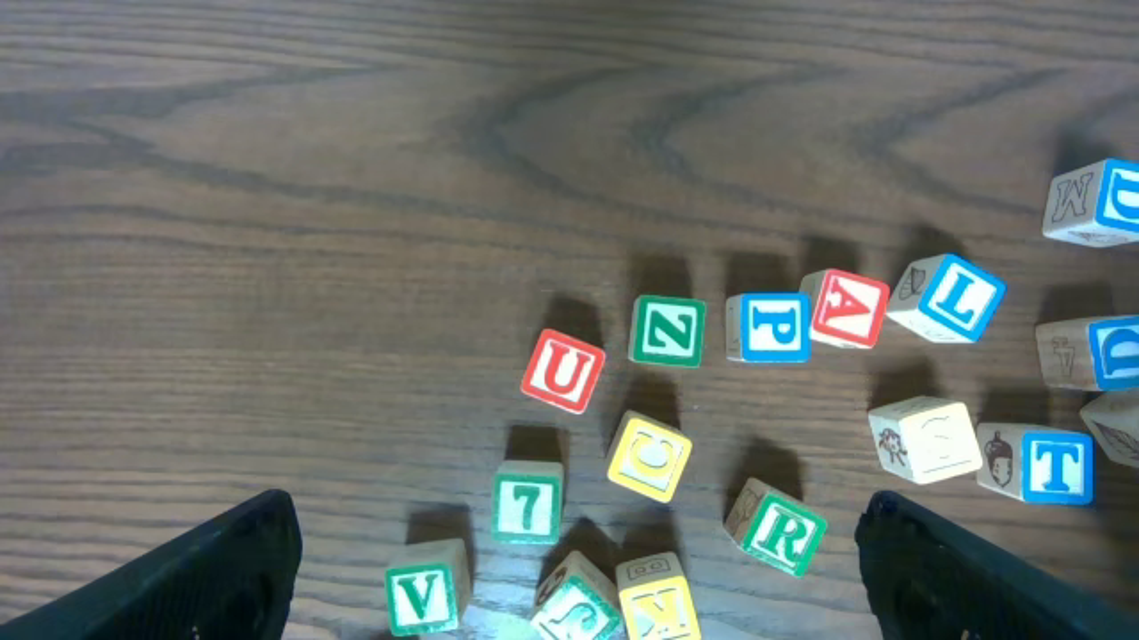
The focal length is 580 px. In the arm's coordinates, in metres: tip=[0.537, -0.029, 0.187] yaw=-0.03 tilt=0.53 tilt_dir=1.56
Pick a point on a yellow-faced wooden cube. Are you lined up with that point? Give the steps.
Yellow-faced wooden cube: pixel (650, 450)
Spot straight below the gripper: (573, 417)
Gap right in the picture ≈ 0.033 m
Gap up in the picture ≈ -0.012 m
Picture right, in the arm's axes = (cos(yaw), sin(yaw)) = (cos(-0.03), sin(-0.03)) = (1.000, -0.030)
Picture up, in the arm's axes = (-sin(yaw), cos(yaw)) = (0.030, 1.000)
Move = gap right × picture right + gap up × picture up = 0.033 × (1.000, -0.030) + (-0.012) × (0.030, 1.000) = (0.033, -0.013) m
Target = tip + move = (0.537, -0.029) + (0.033, -0.013) = (0.570, -0.042) m
Length of the move = √(0.033² + (-0.013)²) = 0.035 m
Lined up (within 0.02 m)? 0.035 ≥ 0.02, so no
